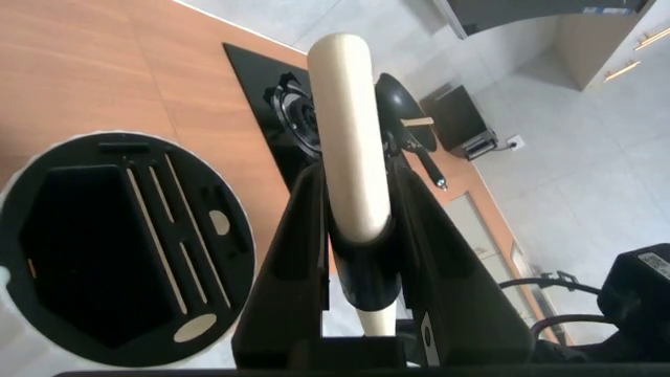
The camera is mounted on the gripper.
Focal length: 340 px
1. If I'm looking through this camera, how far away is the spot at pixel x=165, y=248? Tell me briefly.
Maybe 171 mm.
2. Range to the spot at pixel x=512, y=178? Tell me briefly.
1643 mm or so.
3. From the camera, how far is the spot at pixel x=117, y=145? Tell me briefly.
172 mm or so.
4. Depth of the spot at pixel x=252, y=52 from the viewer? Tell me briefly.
The camera is 683 mm from the spot at pixel x=252, y=52.
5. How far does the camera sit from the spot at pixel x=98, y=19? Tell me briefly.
Close to 430 mm.
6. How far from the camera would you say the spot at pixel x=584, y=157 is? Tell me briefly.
It's 1491 mm away.
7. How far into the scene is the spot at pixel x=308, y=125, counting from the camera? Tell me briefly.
It's about 687 mm away.
